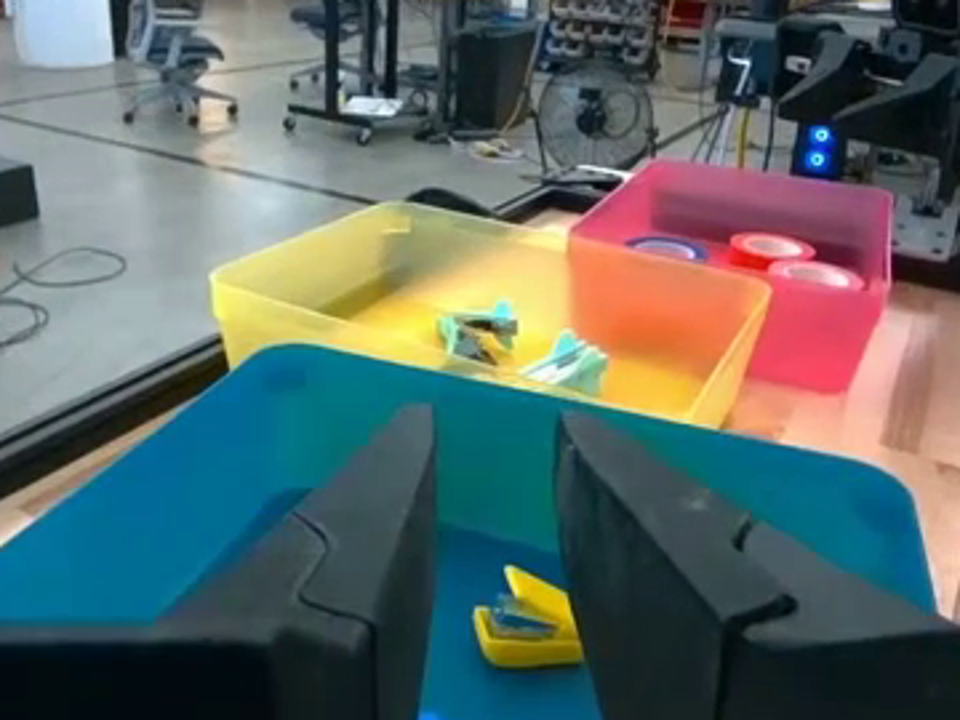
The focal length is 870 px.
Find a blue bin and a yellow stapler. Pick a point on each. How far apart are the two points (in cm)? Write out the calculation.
Blue bin: at (193, 494), depth: about 33.6 cm
Yellow stapler: at (526, 628), depth: about 31.5 cm
Gap in the image plane: about 13.5 cm
Depth gap = 33.6 - 31.5 = 2.1 cm
Straight-line distance = sqrt(gap in the image plane^2 + depth gap^2) = sqrt(13.5^2 + 2.1^2) = 13.7 cm
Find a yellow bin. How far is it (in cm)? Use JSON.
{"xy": [353, 286], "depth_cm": 56.8}
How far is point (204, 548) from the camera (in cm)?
34.2
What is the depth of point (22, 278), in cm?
307.3
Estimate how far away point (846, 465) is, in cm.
29.8
